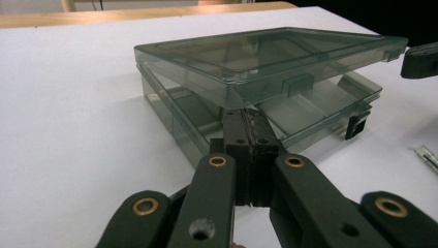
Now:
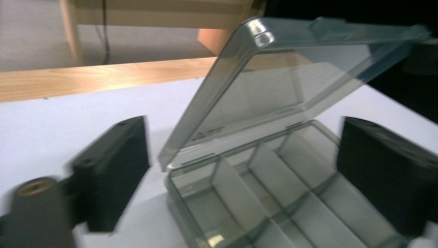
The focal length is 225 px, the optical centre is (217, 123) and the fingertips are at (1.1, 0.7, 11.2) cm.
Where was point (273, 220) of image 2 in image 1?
[231, 86]
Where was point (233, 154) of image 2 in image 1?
[207, 51]
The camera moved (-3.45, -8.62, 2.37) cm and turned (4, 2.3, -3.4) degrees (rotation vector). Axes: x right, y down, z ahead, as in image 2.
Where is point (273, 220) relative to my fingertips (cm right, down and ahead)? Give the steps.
Match in image 1: (231, 86)
Lens distortion: small
Without the rotation = (231, 86) rotated by (-4, -2.3, 3.4) degrees = (224, 103)
Disparity in y = 103 - 220 = -117 px
Pixels from centre = 103 - 123 = -20 px
Depth = (focal length * move down - pixels from centre * move ahead) / disparity = (225 * (-8.62) - (-20) * 2.37) / (-117) = (-1939.5 - (-47.4)) / (-117) = -1892.1 / (-117) = 16.2 cm
Right of the camera = (x - centre x) * depth / focal length = (273 - 217) * 16.2 / 225 = 4.0 cm
Down from the camera = (y - centre y) * depth / focal length = (220 - 123) * 16.2 / 225 = 7.0 cm
From the fingertips = (right, down, depth) - fingertips = (4.0, 7.0, 16.2) - (1.1, 0.7, 11.2) = (2.9, 6.3, 5.0) cm
Between the fingers? no
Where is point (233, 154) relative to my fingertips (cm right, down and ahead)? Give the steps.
Match in image 1: (207, 51)
Lens distortion: small
Without the rotation = (207, 51) rotated by (-4, -2.3, 3.4) degrees = (202, 67)
Disparity in y = 67 - 154 = -87 px
Pixels from centre = 67 - 123 = -56 px
Depth = (focal length * move down - pixels from centre * move ahead) / disparity = (225 * (-8.62) - (-56) * 2.37) / (-87) = (-1939.5 - (-132.72)) / (-87) = -1806.78 / (-87) = 20.8 cm
Right of the camera = (x - centre x) * depth / focal length = (233 - 217) * 20.8 / 225 = 1.5 cm
Down from the camera = (y - centre y) * depth / focal length = (154 - 123) * 20.8 / 225 = 2.9 cm
From the fingertips = (right, down, depth) - fingertips = (1.5, 2.9, 20.8) - (1.1, 0.7, 11.2) = (0.4, 2.2, 9.6) cm
Between the fingers? no
